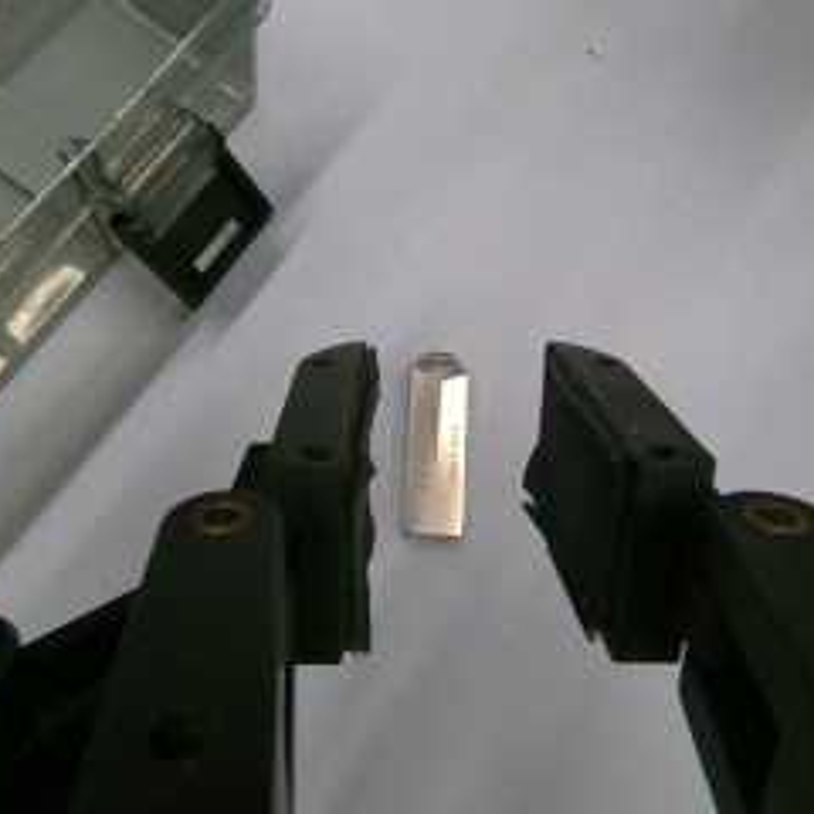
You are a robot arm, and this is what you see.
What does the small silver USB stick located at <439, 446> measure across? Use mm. 12 millimeters
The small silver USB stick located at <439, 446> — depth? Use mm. 156 millimeters
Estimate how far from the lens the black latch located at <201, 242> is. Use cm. 14.5 centimeters
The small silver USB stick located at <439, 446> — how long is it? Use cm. 3.9 centimeters
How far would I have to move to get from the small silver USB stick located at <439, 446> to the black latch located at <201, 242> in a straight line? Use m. 0.063 meters
